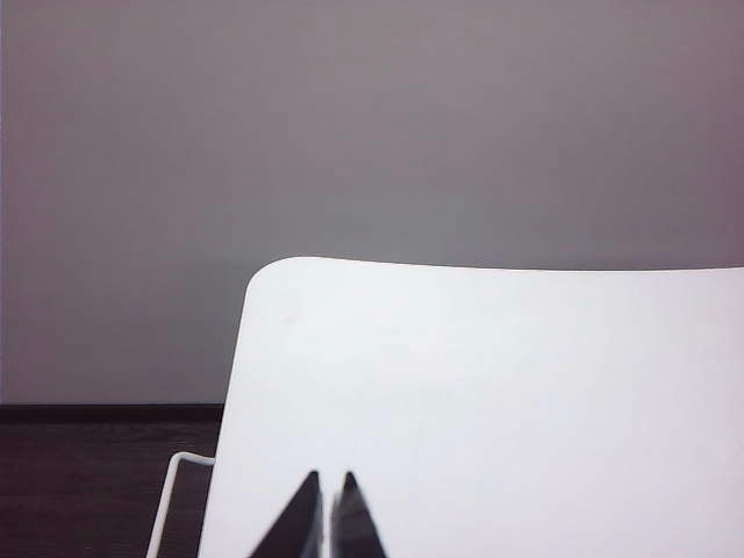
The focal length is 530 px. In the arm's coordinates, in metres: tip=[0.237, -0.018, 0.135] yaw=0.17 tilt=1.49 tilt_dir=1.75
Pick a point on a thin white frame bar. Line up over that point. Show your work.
Thin white frame bar: pixel (165, 500)
Going straight down, the gripper lands: below the image
Offset right in the image: about -0.123 m
Offset up in the image: about 0.138 m
Image right, in the arm's axes = (cos(yaw), sin(yaw)) = (cos(0.17), sin(0.17)) = (0.986, 0.169)
Image up, in the arm's axes = (-sin(yaw), cos(yaw)) = (-0.169, 0.986)
Move = offset right * image right + offset up * image up = -0.123 * (0.986, 0.169) + 0.138 * (-0.169, 0.986) = (-0.145, 0.115) m
Goal = tip + move = (0.237, -0.018) + (-0.145, 0.115) = (0.092, 0.097) m
Distance to move = sqrt((-0.145)^2 + 0.115^2) = 0.185 m
Lined up before the move (within 0.02 m)? 0.185 >= 0.02, so no
